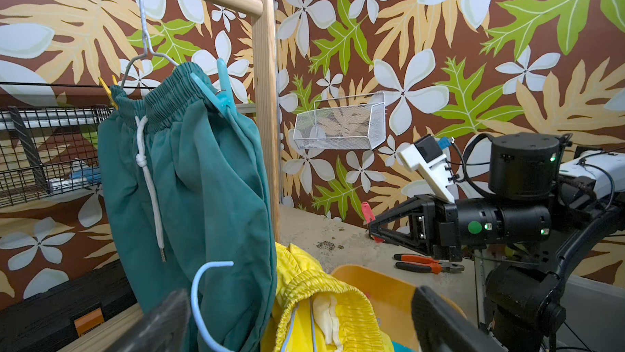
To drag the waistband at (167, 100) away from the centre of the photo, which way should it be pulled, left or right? left
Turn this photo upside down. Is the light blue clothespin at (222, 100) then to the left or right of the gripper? right
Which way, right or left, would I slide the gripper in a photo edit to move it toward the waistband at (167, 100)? left
